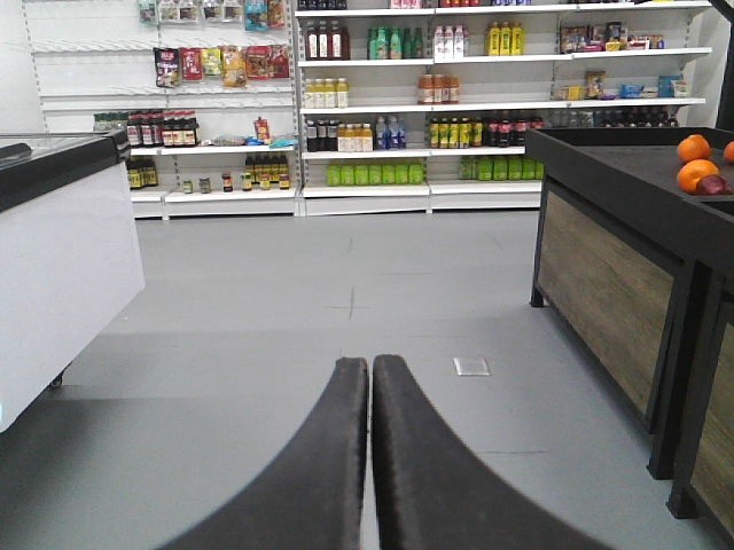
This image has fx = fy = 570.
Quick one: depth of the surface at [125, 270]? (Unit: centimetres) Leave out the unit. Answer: 171
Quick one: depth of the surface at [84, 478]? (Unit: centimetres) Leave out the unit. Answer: 147
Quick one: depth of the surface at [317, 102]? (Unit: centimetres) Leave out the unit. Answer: 354
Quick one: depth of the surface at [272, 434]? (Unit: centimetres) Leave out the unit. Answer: 162
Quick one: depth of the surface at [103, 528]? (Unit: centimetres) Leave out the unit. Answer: 131
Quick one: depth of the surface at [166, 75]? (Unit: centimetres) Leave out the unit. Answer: 363
